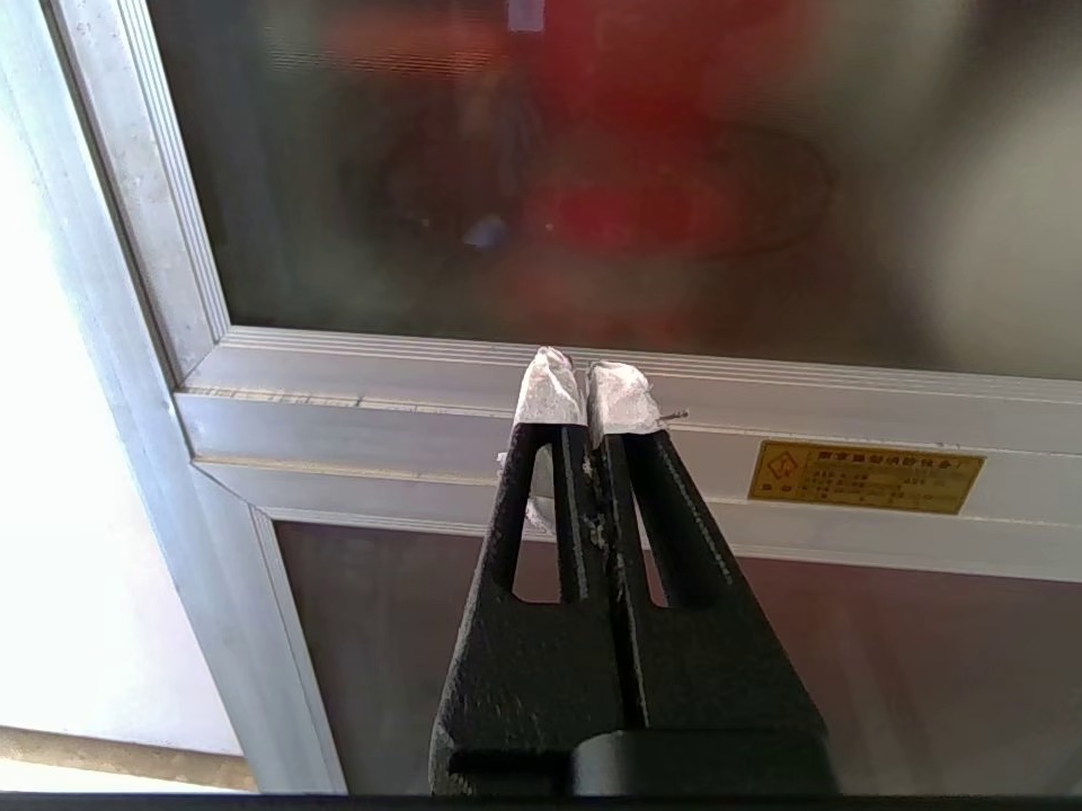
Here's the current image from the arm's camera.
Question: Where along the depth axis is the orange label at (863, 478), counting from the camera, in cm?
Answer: 32.0 cm

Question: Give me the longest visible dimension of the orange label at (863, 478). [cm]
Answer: 9.7 cm

